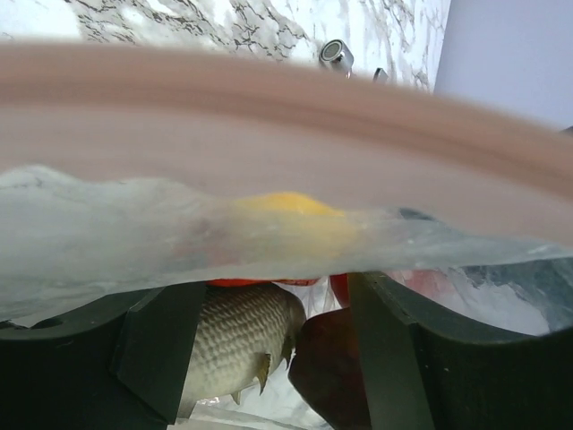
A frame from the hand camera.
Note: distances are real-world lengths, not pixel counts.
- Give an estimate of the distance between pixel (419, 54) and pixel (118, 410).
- 56.5 cm
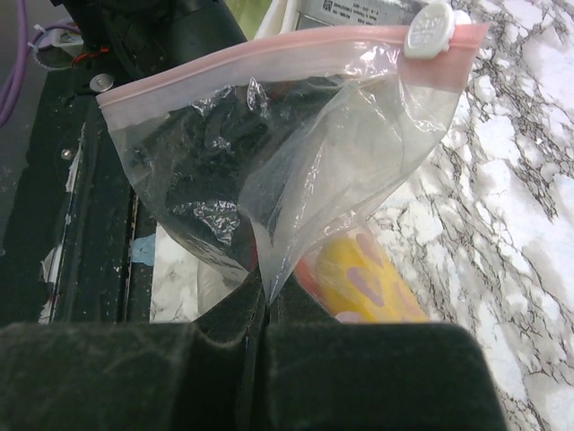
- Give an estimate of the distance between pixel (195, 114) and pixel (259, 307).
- 9.5 cm
